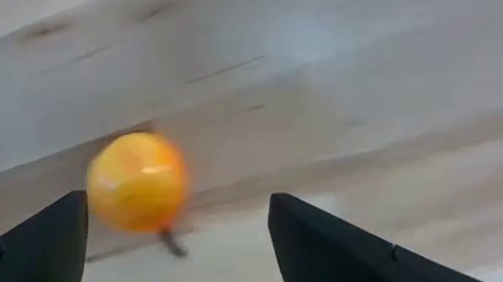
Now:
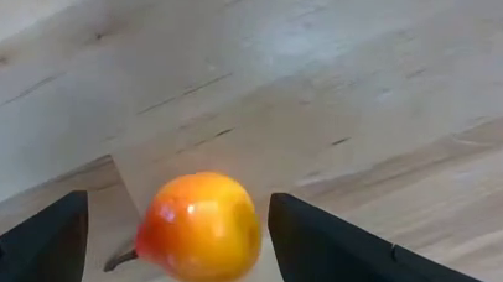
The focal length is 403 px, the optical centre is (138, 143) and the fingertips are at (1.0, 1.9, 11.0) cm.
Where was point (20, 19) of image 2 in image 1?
out of view
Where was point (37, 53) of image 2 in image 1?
[93, 25]
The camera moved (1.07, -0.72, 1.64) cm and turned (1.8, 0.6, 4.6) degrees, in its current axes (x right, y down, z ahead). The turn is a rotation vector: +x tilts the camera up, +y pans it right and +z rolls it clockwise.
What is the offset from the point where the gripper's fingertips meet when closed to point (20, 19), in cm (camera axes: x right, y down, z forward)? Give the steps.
Same point in image 1: out of view, so can't triangulate
Estimated depth: about 11.7 cm
Right of the camera = (x - centre x) * depth / focal length = (20 - 138) * 11.7 / 403 = -3.4 cm
Down from the camera = (y - centre y) * depth / focal length = (19 - 143) * 11.7 / 403 = -3.6 cm
Offset = (right, down, depth) - fingertips = (-3.4, -3.6, 11.7) - (1.0, 1.9, 11.0) = (-4.4, -5.5, 0.7) cm
If I closed now, would that point be between the fingertips? no
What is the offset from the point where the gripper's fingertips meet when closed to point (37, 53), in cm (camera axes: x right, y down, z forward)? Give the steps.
Same point in image 1: (93, 25)
Lens distortion: small
With the camera's turn undone = (93, 25) rotated by (-1.8, -0.6, -4.6) degrees = (80, 43)
Parallax in x = 80 - 37 = 43 px
Pixels from centre = 80 - 138 = -58 px
Depth = (focal length * move right - pixels from centre * move ahead) / parallax = (403 * 1.07 - (-58) * 1.64) / 43 = (431.21 - (-95.12)) / 43 = 526.33 / 43 = 12.2 cm
Right of the camera = (x - centre x) * depth / focal length = (37 - 138) * 12.2 / 403 = -3.1 cm
Down from the camera = (y - centre y) * depth / focal length = (53 - 143) * 12.2 / 403 = -2.7 cm
Offset = (right, down, depth) - fingertips = (-3.1, -2.7, 12.2) - (1.0, 1.9, 11.0) = (-4.1, -4.6, 1.2) cm
If I closed now, would that point be between the fingertips? no
